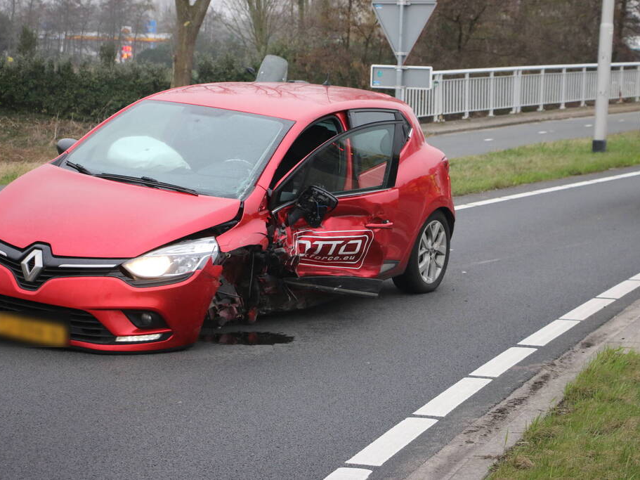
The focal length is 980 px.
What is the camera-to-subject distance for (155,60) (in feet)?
95.5

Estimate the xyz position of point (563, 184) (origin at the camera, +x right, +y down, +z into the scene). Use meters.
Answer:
(3.79, -0.86, 15.35)

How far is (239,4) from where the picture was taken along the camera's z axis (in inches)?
1528

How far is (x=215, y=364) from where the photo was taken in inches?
224

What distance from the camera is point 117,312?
5.41 metres

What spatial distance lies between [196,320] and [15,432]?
4.68ft

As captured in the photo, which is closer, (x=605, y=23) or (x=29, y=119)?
(x=605, y=23)

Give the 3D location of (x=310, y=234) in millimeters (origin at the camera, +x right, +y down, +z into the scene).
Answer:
(-65, -37, 6527)

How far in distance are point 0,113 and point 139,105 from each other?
61.1 ft

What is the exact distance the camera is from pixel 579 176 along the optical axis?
16.3 meters

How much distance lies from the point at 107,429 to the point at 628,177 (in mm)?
13300

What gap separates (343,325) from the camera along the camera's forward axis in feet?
22.7

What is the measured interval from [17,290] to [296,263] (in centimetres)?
181

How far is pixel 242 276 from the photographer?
6.05 metres

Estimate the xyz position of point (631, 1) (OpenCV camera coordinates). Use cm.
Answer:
(1178, -902, 3735)

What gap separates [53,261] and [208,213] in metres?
0.96

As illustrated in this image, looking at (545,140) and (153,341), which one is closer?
(153,341)

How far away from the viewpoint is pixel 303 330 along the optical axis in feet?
21.9

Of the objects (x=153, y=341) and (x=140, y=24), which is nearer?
(x=153, y=341)

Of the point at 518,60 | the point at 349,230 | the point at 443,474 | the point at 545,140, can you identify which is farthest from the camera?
the point at 518,60

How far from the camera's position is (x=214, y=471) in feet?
13.7

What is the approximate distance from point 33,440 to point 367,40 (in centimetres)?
2678

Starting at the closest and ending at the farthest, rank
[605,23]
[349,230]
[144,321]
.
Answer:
[144,321]
[349,230]
[605,23]
